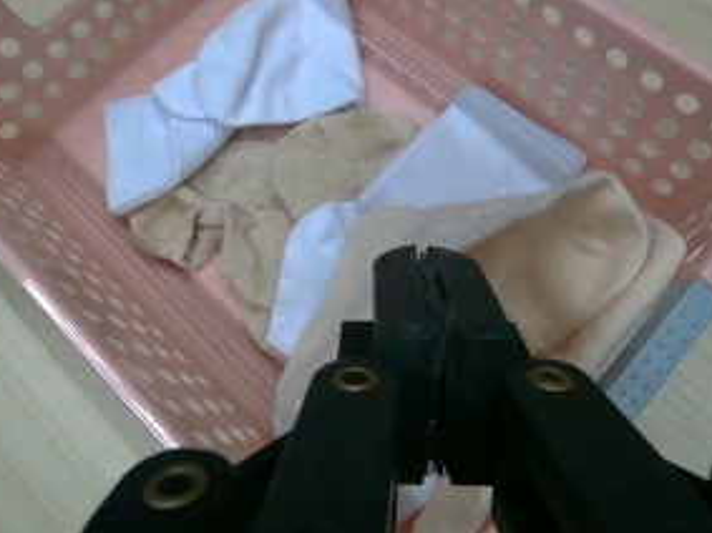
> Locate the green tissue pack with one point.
Not in view
> What's the distance between the point at [524, 6] and the ribbed white sock near [459, 157] in meters? Just the number.
0.068
> Give the pixel coordinates of the pink perforated basket.
[597, 71]
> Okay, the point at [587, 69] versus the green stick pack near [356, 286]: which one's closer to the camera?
Not in view
